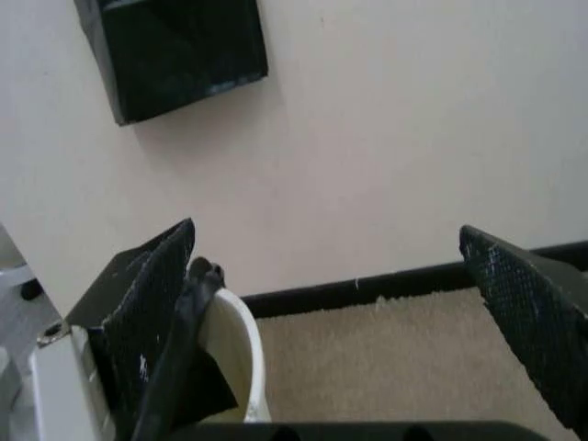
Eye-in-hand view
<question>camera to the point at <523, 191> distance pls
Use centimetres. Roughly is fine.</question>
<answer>48</answer>
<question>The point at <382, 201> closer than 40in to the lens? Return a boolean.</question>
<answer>true</answer>
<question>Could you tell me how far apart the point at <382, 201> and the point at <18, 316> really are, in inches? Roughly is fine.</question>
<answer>45</answer>
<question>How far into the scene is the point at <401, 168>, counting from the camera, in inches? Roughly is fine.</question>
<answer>21</answer>
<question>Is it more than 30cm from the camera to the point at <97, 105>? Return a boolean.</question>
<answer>true</answer>
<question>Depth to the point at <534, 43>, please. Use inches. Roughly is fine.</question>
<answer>15</answer>
